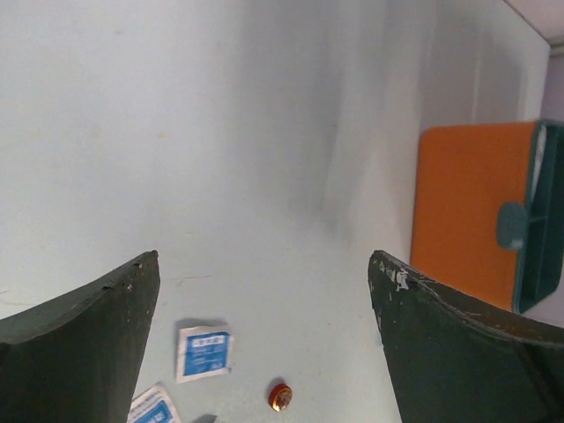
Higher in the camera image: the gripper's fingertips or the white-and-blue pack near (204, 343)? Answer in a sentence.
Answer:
The gripper's fingertips are higher in the camera image.
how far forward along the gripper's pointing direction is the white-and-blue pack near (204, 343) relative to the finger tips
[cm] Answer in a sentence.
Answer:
Moving straight along its axis, the tool tip reaches the level of the white-and-blue pack near (204, 343) after 3.7 cm.
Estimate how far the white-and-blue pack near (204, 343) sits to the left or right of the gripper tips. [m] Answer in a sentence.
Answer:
Lining my fingers up with the white-and-blue pack near (204, 343) takes a sideways move of 0.049 m left.
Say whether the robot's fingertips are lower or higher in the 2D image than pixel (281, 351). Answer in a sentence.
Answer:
The robot's fingertips are higher in the 2D image.
